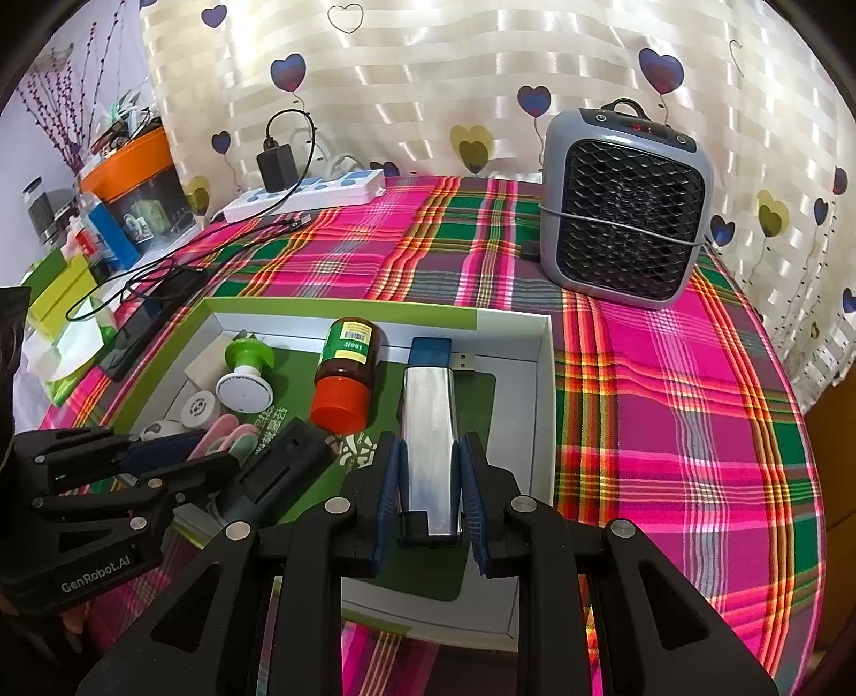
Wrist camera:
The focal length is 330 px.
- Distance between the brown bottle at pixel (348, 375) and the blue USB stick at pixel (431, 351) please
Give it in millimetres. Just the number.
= 46
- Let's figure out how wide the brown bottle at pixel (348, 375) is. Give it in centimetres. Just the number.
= 2.9
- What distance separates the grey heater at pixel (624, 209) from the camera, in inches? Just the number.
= 6.2
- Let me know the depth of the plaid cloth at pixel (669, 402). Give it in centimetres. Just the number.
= 15.2
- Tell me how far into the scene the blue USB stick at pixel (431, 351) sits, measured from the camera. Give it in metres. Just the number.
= 0.171
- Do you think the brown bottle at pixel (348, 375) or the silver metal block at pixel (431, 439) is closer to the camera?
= silver metal block
